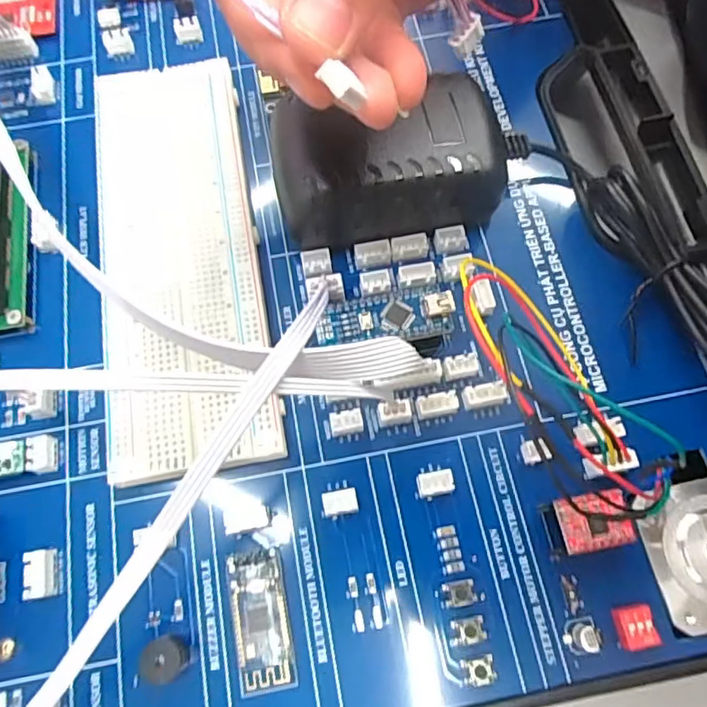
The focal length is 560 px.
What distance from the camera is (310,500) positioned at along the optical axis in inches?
7.01

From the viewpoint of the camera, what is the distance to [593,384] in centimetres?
19.1

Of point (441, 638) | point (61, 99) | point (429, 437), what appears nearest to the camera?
point (441, 638)

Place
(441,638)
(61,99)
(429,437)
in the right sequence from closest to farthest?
(441,638), (429,437), (61,99)

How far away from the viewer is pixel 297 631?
0.164 metres

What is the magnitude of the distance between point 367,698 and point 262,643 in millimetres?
33

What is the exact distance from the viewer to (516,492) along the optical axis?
0.587 ft

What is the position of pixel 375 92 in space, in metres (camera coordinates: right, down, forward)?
(0.005, -0.063, 0.135)

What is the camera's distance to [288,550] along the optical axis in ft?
0.564

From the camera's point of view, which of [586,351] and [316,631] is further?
[586,351]

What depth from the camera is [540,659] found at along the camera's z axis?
0.163 m

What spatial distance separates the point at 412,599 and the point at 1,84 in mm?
261

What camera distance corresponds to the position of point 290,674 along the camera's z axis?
0.159 meters

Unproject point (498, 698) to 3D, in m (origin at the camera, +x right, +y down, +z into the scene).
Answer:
(0.041, 0.097, 0.158)

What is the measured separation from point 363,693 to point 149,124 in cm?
21.5

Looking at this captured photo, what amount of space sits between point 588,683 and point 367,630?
0.064 m

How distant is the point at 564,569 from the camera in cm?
17.0

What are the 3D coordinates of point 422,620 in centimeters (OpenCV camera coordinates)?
(2.0, 7.9, 16.6)

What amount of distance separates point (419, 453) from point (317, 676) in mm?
72

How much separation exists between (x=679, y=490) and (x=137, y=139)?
0.232 meters

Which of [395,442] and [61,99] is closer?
[395,442]

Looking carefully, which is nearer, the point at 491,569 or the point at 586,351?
the point at 491,569

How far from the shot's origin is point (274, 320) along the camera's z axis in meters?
0.201
